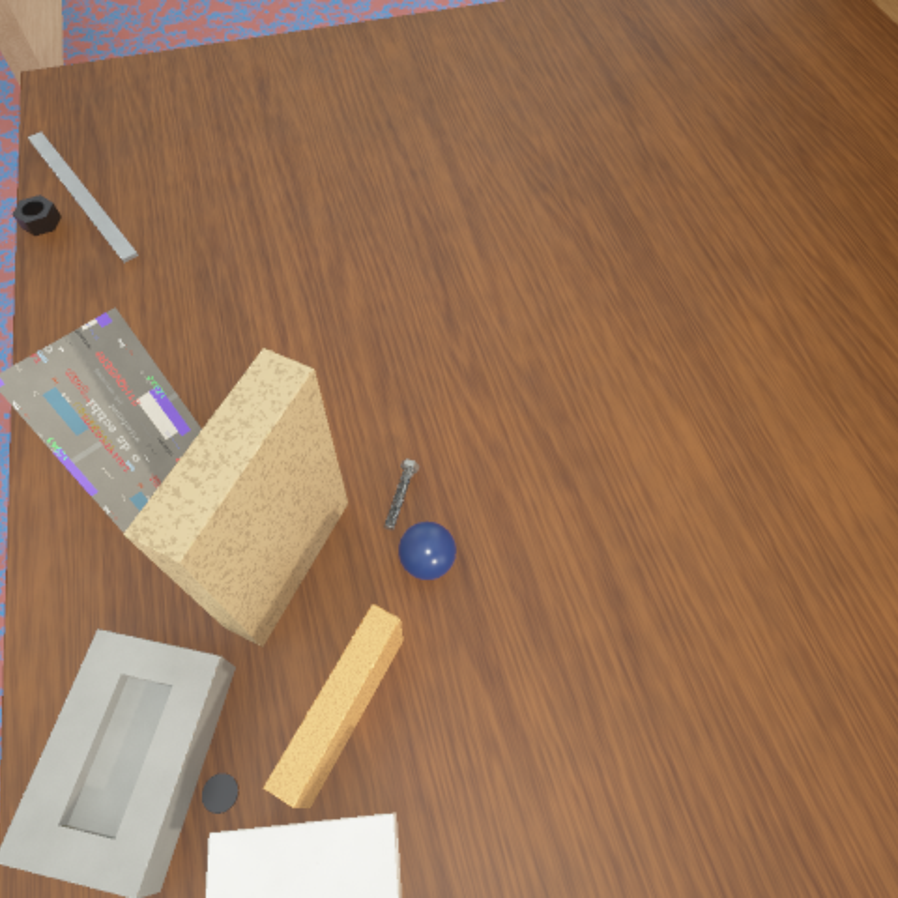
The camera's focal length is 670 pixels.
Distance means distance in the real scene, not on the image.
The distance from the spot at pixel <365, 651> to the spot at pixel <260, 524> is 0.097m.
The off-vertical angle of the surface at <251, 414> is 90 degrees.
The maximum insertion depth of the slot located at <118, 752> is 0.011m.
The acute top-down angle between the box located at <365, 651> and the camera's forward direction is 25 degrees.
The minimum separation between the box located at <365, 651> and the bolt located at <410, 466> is 0.069m.
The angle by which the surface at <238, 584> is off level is 90 degrees.
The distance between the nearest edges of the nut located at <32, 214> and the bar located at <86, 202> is 0.020m.
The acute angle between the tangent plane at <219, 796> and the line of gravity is 90 degrees.
